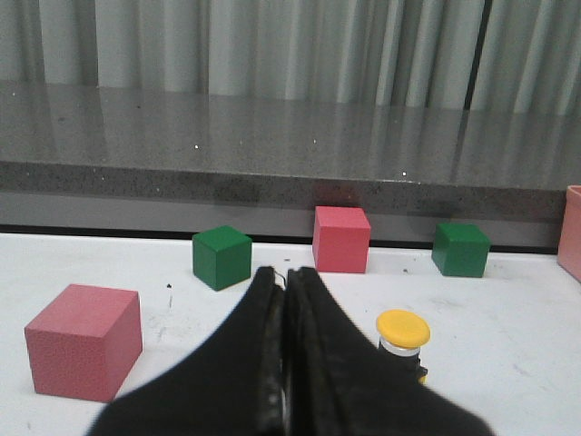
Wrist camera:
Which is farther out, the spot at pixel (504,384) or the spot at pixel (347,48)?
The spot at pixel (347,48).
Depth of the spot at pixel (139,279) from the viewer? Report lengths in millimeters.
492 mm.
The spot at pixel (64,418) is it farther from camera than the spot at pixel (352,304)?
No.
How far are the spot at pixel (64,418) and the spot at pixel (504,384) from each other? Report lengths in millimeters.
343 mm.
